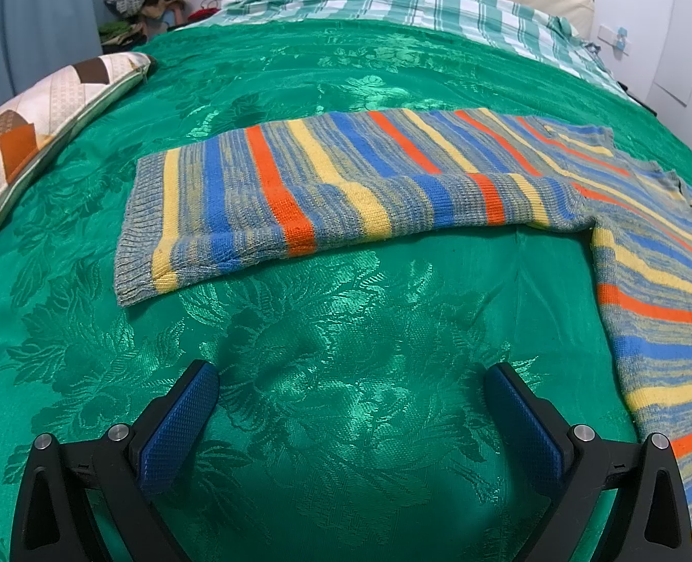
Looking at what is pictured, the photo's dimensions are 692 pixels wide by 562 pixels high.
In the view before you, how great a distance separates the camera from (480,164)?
0.563 feet

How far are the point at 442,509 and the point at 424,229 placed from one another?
0.11 meters

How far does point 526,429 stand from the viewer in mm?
73

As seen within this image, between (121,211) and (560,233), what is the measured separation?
0.26m

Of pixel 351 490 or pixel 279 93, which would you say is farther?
pixel 279 93

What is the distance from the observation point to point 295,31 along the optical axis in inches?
17.81

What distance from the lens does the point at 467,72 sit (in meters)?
0.32

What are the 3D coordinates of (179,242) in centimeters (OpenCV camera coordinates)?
(-7.6, -1.7, 12.8)

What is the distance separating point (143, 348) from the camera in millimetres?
112

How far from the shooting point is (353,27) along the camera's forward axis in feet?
1.69

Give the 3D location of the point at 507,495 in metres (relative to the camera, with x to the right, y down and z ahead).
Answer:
(0.059, 0.079, 0.085)

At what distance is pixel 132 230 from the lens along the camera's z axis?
0.14 m

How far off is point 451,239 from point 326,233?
58 mm

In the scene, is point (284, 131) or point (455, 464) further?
point (284, 131)

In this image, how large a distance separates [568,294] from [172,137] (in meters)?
0.29

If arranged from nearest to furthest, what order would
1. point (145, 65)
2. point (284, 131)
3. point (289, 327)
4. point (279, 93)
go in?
point (289, 327)
point (284, 131)
point (279, 93)
point (145, 65)

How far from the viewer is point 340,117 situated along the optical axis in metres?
0.20

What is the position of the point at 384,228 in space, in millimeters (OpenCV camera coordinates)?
(16, -22, 128)

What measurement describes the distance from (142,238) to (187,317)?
0.05 m

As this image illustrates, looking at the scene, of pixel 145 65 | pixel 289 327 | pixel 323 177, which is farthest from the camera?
pixel 145 65

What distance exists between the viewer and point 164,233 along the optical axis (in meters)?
0.13

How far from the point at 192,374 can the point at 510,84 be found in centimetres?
45.0
